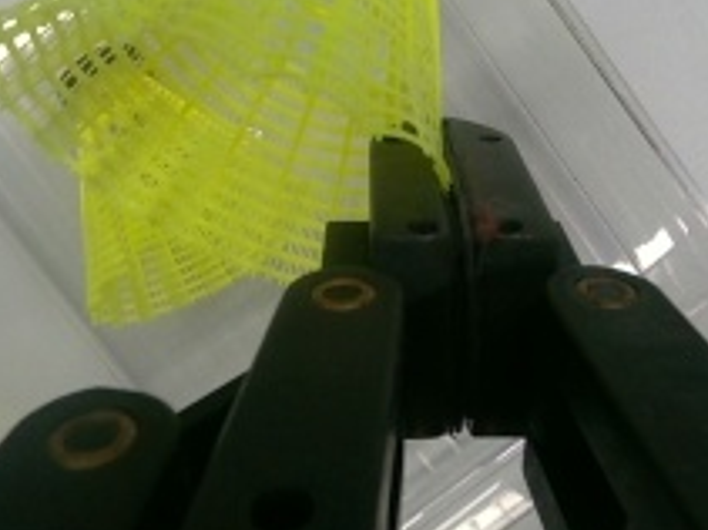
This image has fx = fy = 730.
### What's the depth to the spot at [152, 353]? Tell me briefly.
Looks like 23.2 centimeters.

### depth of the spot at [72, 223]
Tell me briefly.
Roughly 22.8 centimeters from the viewpoint.

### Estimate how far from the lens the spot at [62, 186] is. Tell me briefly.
It's 22.6 centimeters away.

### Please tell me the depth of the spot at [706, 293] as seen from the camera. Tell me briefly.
The depth is 23.3 centimeters.

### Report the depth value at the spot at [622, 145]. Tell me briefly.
Depth: 22.7 centimeters.

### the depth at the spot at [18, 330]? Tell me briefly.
Approximately 23.1 centimeters.

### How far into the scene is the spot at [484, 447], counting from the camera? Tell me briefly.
Roughly 23.7 centimeters.

